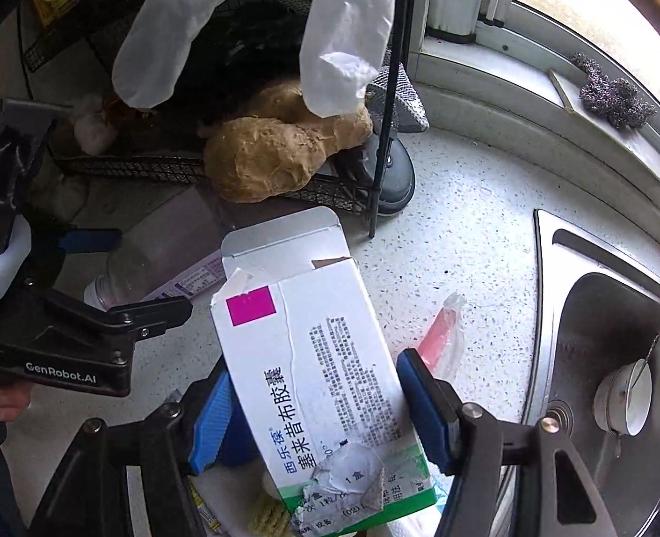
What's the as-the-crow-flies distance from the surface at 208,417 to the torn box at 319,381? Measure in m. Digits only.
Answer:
0.040
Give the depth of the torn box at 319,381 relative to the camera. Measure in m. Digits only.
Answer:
0.094
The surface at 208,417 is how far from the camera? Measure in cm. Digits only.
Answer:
7.5
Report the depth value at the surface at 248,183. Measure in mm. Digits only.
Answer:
125
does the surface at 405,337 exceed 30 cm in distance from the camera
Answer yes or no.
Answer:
No.
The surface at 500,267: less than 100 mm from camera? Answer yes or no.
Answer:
No.
